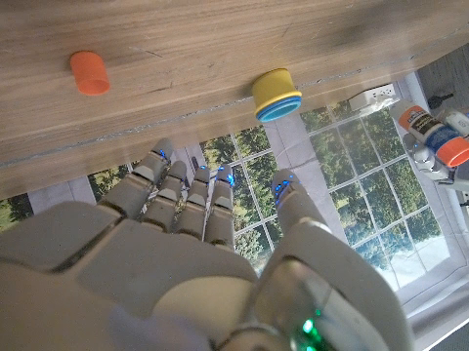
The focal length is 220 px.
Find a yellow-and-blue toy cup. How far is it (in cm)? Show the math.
Location: (277, 95)
Edge pixels: (266, 73), (282, 116)
Apparent size = sqrt((282 - 266)**2 + (116 - 73)**2) = 46 px
Physical size ~ 7.7 cm
Distance from the camera = focal length * physical size / apparent size = 220 * 7.7 / 46 = 36.8 cm
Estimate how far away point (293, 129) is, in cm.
76.0
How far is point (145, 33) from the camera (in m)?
0.193
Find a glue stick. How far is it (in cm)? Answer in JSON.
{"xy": [434, 132], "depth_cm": 25.4}
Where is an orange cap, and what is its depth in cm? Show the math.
Location: (88, 73)
Edge pixels: (75, 78), (105, 68)
Apparent size = sqrt((105 - 75)**2 + (78 - 68)**2) = 32 px
Physical size ~ 2.6 cm
Distance from the camera = focal length * physical size / apparent size = 220 * 2.6 / 32 = 17.9 cm
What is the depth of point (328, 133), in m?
0.787
